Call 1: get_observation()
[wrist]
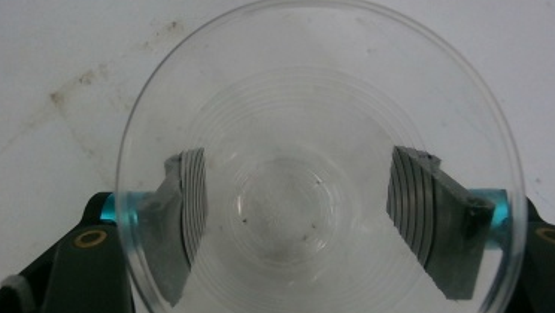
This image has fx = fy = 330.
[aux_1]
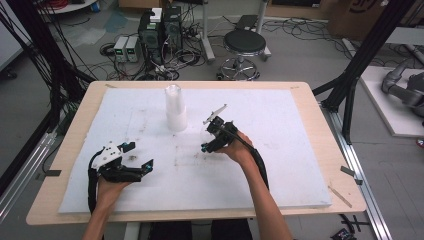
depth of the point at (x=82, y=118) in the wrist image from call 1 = 153 mm
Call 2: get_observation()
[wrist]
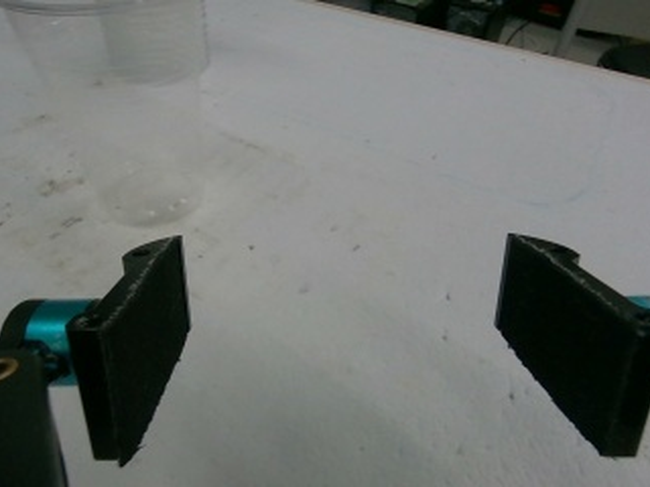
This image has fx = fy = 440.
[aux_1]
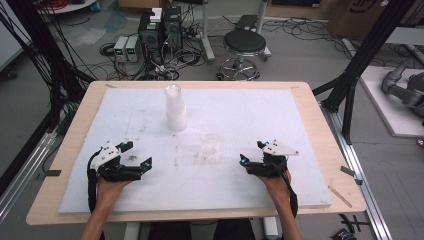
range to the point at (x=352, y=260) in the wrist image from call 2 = 187 mm
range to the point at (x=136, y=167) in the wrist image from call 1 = 142 mm
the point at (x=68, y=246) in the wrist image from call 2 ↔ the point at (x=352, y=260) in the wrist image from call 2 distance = 121 mm
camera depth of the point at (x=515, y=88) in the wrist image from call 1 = 170 mm
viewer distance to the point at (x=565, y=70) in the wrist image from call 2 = 346 mm
